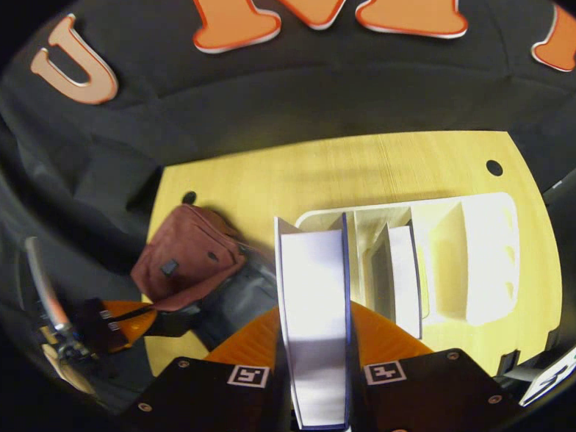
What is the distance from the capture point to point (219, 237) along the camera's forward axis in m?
0.471

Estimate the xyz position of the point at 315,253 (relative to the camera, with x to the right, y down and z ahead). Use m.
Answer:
(0.014, 0.022, 0.117)

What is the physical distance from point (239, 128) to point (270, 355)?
21.19 inches

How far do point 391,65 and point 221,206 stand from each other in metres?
0.538

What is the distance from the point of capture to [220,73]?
32.5 centimetres

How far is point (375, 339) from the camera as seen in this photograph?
0.092m

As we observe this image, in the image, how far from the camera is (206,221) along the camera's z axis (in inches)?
19.08

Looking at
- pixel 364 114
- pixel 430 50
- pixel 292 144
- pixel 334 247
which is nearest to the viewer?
pixel 334 247

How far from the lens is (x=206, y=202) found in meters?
0.629

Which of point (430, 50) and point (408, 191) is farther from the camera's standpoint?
point (408, 191)

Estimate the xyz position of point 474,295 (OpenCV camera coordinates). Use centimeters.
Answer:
(28.8, 14.9, 26.4)

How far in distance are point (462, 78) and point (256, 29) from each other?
0.377 meters

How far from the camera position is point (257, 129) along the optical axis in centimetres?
52.9

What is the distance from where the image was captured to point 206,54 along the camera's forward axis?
10.67 inches

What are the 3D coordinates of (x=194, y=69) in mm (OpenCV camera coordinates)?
(-168, -277, 305)

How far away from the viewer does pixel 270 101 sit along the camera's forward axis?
41.5 centimetres

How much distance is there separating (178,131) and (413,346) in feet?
2.058

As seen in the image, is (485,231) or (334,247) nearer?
(334,247)

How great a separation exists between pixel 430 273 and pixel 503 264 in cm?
17.0

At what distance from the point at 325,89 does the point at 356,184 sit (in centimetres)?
26.2

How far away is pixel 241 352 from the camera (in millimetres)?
89

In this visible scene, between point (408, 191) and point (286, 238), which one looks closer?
point (286, 238)

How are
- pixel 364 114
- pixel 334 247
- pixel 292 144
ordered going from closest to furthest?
1. pixel 334 247
2. pixel 364 114
3. pixel 292 144
